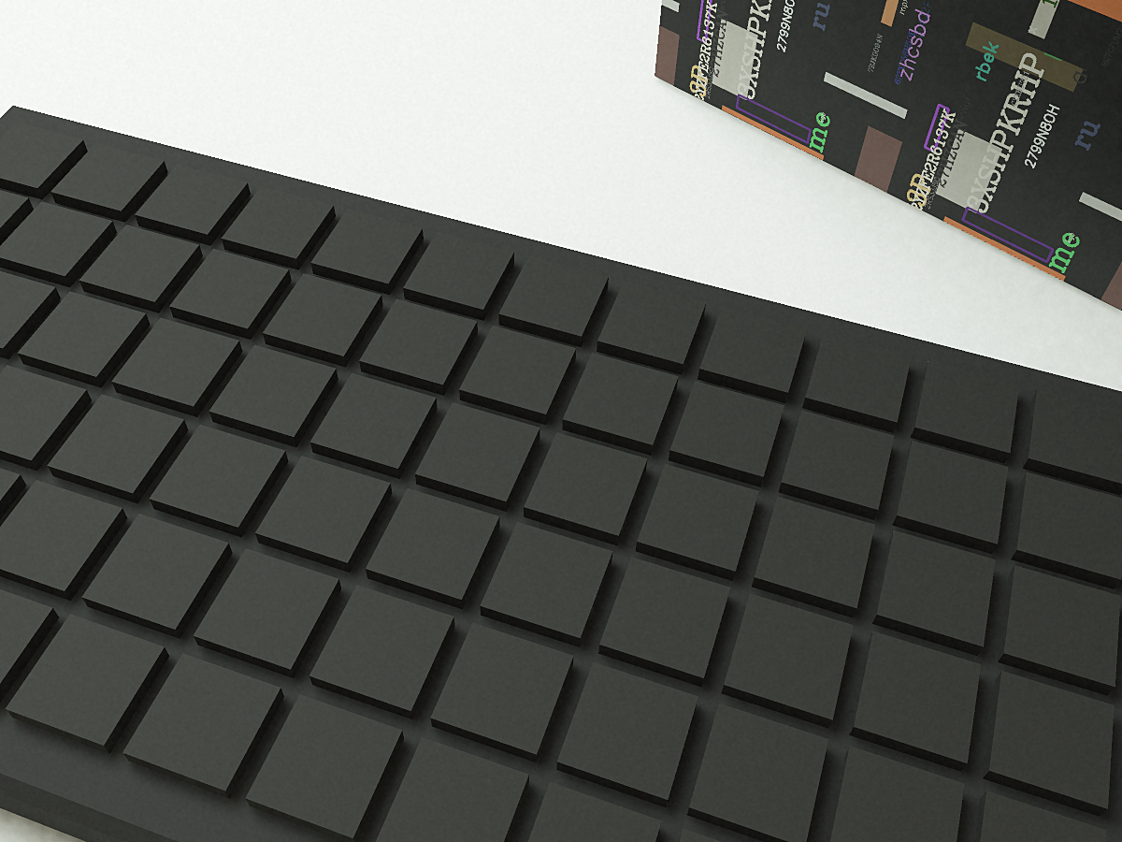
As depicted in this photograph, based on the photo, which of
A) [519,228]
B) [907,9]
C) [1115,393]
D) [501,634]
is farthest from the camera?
[519,228]

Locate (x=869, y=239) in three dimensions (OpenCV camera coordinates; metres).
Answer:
(0.067, -0.039, 0.252)

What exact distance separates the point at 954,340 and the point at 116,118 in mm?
194

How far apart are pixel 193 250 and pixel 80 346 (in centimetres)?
2.9

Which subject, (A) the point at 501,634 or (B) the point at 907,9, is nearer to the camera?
(A) the point at 501,634

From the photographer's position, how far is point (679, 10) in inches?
10.49

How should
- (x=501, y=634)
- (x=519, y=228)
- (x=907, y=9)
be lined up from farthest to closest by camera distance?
(x=519, y=228) > (x=907, y=9) > (x=501, y=634)

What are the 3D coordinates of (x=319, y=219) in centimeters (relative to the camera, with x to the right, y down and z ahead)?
(-4.7, -3.9, 22.7)

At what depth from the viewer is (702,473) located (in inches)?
7.70

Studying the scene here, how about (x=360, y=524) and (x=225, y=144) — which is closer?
(x=360, y=524)

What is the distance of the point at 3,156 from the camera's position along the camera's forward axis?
0.24 metres

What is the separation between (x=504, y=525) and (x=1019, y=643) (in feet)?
0.27

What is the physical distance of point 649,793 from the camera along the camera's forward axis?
159mm

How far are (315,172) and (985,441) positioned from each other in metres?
0.15

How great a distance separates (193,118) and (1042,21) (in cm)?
18.4

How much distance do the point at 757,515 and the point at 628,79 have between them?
0.14 meters

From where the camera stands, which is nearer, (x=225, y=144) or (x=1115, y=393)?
(x=1115, y=393)

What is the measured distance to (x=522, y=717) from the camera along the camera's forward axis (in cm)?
16.5

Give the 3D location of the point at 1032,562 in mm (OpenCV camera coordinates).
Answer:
(75, 23, 185)

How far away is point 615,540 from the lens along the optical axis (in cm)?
18.6

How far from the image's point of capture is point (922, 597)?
179 mm

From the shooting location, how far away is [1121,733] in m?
0.17

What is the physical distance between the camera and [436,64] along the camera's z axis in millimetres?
287
